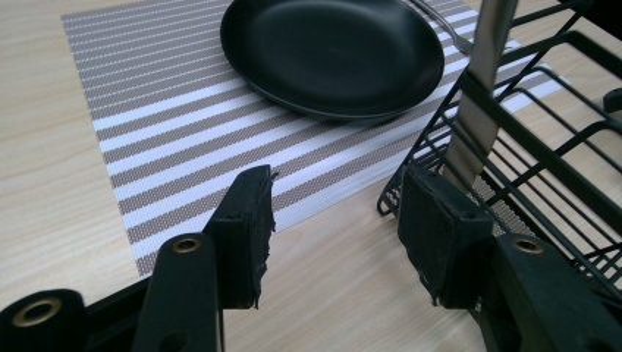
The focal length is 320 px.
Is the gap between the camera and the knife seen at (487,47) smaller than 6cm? No.
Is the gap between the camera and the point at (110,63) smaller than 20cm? No.
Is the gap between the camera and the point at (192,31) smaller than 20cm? No.
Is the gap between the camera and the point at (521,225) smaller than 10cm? No.
